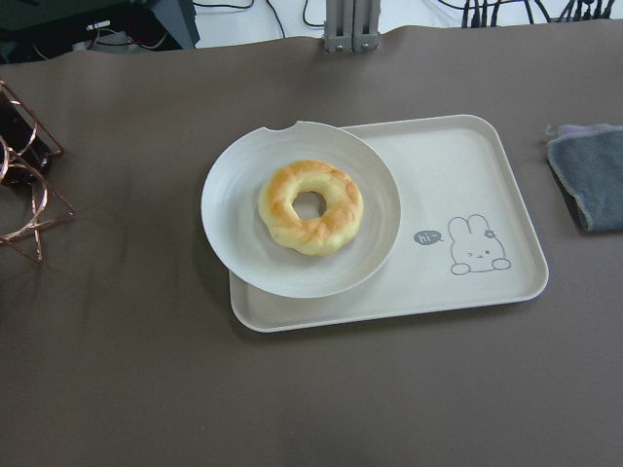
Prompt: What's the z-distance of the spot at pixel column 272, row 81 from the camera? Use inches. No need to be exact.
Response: Roughly 22 inches.

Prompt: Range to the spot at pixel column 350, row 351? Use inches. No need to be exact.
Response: Roughly 16 inches.

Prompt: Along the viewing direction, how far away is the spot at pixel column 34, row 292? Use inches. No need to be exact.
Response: Roughly 17 inches.

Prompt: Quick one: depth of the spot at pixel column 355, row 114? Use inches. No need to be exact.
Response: Roughly 21 inches.

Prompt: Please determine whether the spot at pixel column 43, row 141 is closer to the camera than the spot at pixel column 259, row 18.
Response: Yes.

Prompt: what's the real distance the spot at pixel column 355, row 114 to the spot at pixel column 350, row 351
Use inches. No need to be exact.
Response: Roughly 11 inches.

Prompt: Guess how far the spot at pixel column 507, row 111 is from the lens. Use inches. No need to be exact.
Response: Roughly 21 inches.

